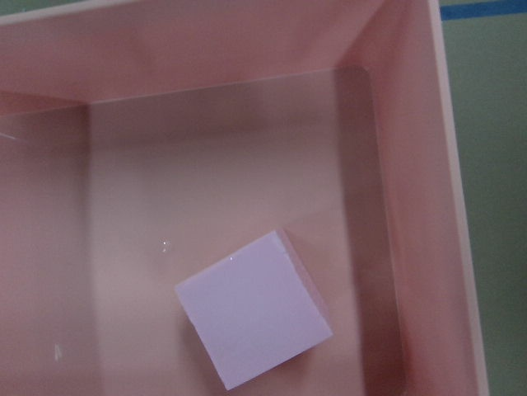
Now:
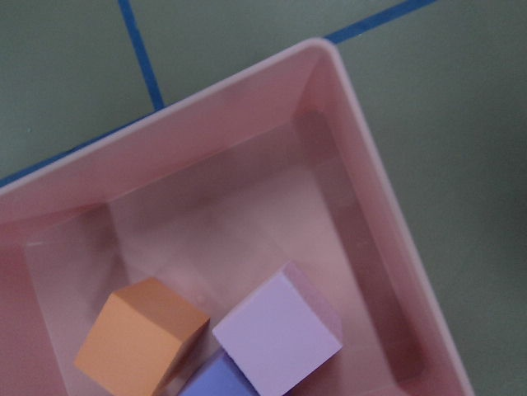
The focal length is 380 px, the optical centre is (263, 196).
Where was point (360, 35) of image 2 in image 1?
hidden
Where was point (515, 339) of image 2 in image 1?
out of view
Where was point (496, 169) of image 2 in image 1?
out of view
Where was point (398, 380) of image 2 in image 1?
out of view
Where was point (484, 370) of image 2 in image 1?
out of view
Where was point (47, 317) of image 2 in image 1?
out of view
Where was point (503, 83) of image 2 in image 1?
out of view
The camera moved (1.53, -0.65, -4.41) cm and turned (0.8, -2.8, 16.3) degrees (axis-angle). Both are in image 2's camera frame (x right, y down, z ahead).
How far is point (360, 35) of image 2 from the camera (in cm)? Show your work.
Same point in image 1: hidden, so can't triangulate
Estimated depth ≈ 30.8 cm
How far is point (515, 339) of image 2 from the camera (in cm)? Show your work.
Same point in image 1: out of view, so can't triangulate
Estimated depth ≈ 28.3 cm
